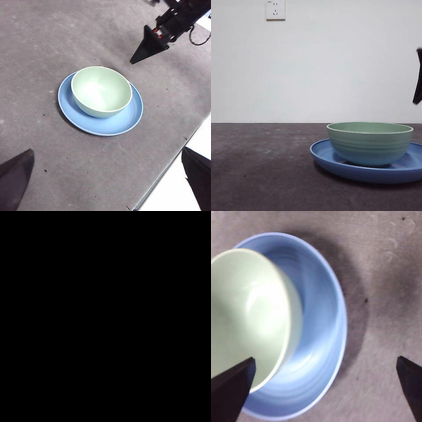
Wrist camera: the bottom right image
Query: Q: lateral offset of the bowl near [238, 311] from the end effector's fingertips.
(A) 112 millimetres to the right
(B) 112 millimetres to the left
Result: (B) 112 millimetres to the left
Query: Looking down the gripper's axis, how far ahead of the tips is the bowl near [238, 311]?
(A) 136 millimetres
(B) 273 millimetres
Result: (A) 136 millimetres
